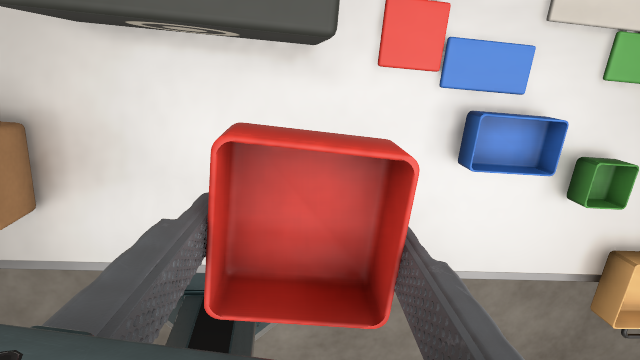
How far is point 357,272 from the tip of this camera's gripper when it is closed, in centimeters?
4.2

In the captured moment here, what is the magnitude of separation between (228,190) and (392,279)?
9.4 cm

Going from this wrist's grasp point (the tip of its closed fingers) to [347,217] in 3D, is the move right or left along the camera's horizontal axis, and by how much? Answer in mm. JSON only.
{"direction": "right", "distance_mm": 24}

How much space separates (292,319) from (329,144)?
3.45 inches

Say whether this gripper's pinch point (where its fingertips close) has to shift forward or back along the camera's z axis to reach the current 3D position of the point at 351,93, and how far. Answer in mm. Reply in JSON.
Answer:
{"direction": "forward", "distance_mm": 298}

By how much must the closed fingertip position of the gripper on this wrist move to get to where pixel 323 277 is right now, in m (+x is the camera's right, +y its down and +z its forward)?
(0.011, 0.030, 0.010)

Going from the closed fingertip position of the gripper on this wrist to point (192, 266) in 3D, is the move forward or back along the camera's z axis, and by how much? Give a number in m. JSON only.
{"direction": "back", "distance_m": 0.050}

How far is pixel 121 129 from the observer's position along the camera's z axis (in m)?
0.487

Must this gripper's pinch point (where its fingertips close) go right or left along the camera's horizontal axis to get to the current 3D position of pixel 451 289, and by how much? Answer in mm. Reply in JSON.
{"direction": "right", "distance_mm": 58}

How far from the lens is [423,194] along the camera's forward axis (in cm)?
56.0

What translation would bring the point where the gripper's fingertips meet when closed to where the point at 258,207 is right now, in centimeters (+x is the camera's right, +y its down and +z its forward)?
(-2.5, -1.2, -0.5)

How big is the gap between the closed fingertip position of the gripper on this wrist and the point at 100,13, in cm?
27.0

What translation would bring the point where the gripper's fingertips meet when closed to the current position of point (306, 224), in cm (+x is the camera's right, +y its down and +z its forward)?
(0.1, -0.2, 0.0)

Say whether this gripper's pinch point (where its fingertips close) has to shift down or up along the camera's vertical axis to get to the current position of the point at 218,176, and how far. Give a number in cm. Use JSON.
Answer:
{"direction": "up", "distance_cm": 2.8}

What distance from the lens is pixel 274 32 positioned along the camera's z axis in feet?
1.109

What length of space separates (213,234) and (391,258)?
85 mm

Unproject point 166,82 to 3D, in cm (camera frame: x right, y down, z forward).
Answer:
(-19.6, -12.5, 47.6)

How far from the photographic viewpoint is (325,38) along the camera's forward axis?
0.346m

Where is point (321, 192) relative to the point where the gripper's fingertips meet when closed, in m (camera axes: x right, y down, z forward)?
(0.009, -0.020, -0.005)

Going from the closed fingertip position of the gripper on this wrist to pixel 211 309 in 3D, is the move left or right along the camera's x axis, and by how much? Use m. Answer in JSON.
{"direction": "left", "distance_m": 0.043}
